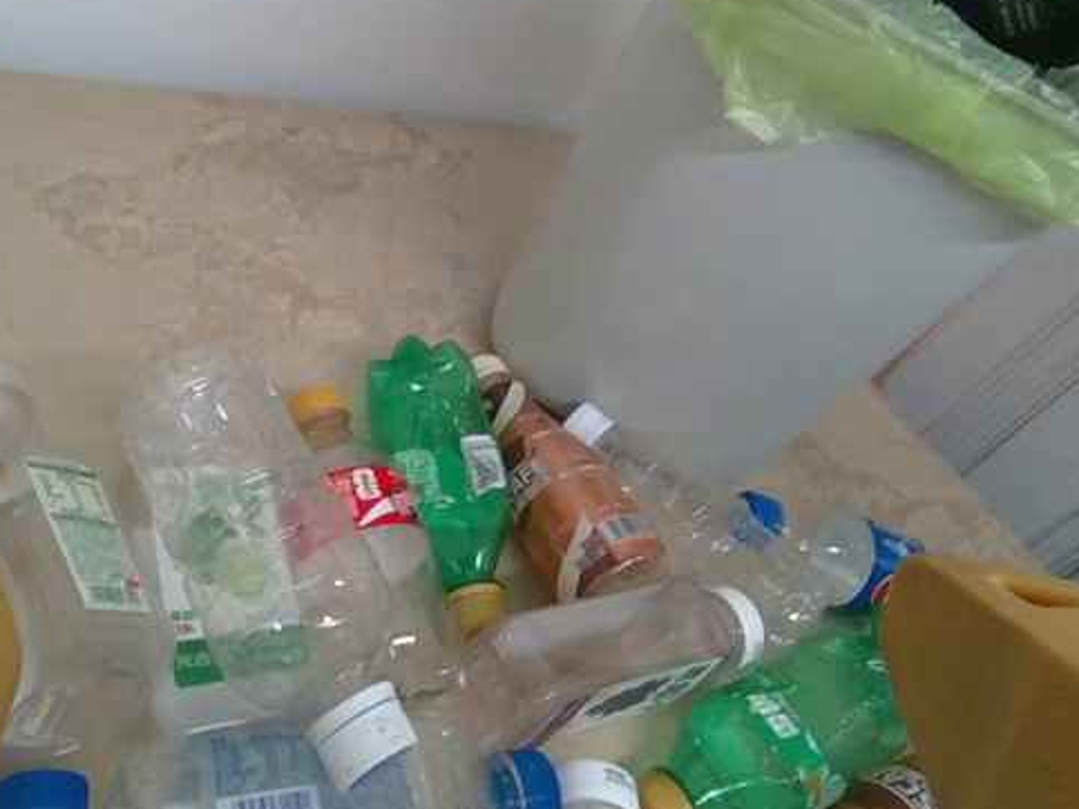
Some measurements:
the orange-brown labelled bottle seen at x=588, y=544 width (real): 53 mm
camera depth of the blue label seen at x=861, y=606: 497 mm
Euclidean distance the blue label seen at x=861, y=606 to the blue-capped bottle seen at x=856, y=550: 32 mm
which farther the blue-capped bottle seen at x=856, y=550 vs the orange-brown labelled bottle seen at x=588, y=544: the blue-capped bottle
